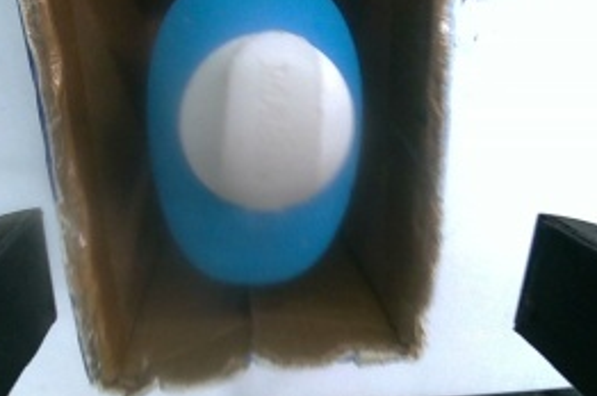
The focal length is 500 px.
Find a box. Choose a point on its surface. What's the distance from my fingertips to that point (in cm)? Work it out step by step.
Where the fingertips would meet: at (277, 244), depth ~ 11.4 cm
Box: at (176, 328), depth ~ 16.4 cm
Ahead = object depth - fingertip depth = 16.4 - 11.4 = 5.0 cm
Right of the fingertips ~ -2.9 cm
Down from the fingertips ~ 3.1 cm
Distance = sqrt(ahead**2 + right**2 + down**2) = sqrt(5.0**2 + (-2.9)**2 + 3.1**2) = 6.6 cm
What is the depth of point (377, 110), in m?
0.150
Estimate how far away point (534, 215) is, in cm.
29.9
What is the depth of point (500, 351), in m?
0.326
